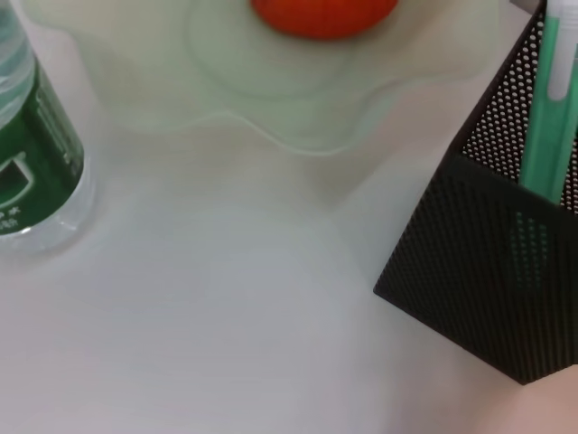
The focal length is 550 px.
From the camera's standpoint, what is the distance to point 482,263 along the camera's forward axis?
17.0 centimetres

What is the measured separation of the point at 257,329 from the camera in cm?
22.3

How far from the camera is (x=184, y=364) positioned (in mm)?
216

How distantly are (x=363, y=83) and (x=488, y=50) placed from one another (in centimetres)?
7.3

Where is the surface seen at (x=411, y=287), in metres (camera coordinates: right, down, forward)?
(0.044, 0.026, 0.208)

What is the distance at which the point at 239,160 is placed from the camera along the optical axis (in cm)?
25.7

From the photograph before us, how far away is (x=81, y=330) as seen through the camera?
21.9cm

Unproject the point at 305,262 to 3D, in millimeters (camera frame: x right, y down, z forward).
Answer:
(5, 19, 237)

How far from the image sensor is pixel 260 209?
24.7cm

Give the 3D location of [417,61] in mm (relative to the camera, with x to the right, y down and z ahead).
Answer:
(64, -82, 288)

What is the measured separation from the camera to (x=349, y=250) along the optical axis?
0.24m

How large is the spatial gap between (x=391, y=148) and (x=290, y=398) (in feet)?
0.41

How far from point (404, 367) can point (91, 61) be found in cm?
20.9

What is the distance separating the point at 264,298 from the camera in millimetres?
229

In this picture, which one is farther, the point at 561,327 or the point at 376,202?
the point at 376,202

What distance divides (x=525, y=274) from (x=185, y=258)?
0.445 feet

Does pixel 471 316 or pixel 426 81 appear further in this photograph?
pixel 426 81

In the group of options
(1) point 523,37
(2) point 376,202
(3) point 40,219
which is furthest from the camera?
(2) point 376,202

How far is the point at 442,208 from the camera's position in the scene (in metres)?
0.16

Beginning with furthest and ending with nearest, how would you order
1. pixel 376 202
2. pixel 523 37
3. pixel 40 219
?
pixel 376 202, pixel 40 219, pixel 523 37

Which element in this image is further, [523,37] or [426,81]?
[426,81]

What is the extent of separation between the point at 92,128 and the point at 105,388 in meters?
0.12
